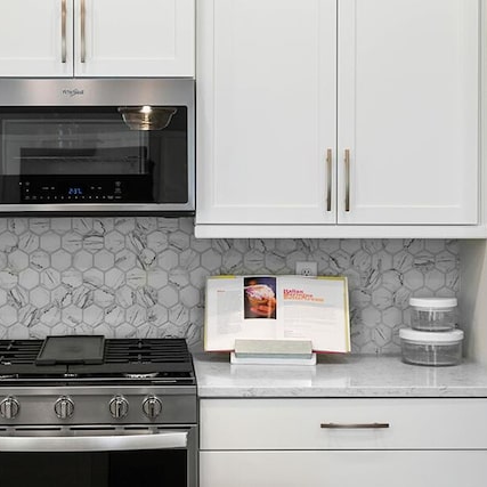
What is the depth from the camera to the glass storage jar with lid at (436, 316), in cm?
273.8
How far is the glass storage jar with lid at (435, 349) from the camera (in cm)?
267.2
